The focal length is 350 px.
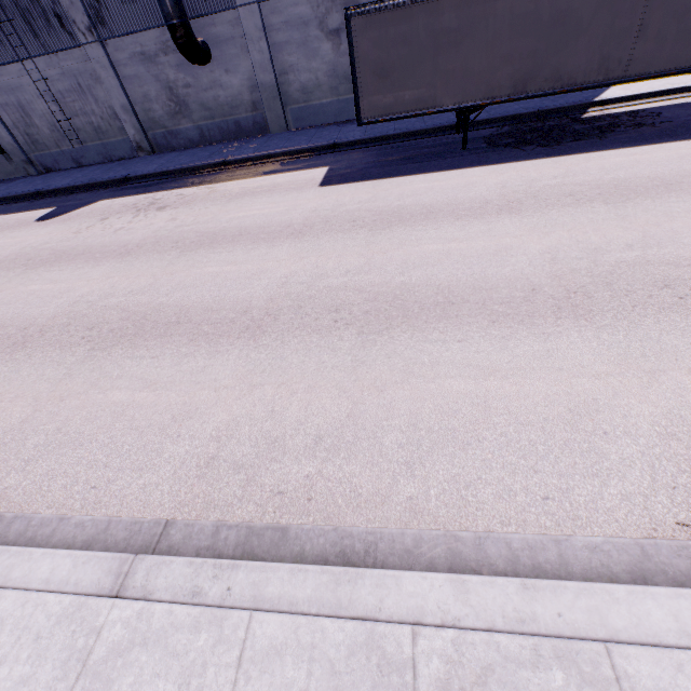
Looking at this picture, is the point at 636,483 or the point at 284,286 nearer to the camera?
the point at 636,483

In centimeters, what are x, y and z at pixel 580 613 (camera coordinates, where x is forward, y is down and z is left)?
(240, 186, -163)

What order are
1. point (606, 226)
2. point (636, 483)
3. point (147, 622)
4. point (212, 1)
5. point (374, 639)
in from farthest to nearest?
point (212, 1), point (606, 226), point (636, 483), point (147, 622), point (374, 639)

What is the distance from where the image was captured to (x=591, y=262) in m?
5.85

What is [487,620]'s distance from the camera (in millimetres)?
2449

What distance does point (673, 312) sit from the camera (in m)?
4.72

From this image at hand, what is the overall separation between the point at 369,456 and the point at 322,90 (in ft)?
62.9

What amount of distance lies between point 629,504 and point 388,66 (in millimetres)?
12289

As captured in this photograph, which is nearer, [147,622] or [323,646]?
[323,646]

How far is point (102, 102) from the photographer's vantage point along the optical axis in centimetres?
1831

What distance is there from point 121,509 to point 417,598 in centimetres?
330

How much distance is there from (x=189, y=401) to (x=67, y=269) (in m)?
7.59

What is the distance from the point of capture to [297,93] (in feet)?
56.5

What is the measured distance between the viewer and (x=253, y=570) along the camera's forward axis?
2.93 metres

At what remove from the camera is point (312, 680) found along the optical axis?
238 cm

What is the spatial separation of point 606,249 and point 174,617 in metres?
7.82

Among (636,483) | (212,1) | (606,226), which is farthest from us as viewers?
(212,1)

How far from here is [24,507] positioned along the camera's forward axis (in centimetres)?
408

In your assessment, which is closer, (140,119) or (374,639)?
(374,639)

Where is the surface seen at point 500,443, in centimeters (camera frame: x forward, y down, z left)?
(373, 105, -167)

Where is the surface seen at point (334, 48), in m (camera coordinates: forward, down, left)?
(15.94, -13.72, 0.52)

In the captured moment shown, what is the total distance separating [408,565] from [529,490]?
137 cm

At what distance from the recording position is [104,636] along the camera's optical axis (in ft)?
9.09
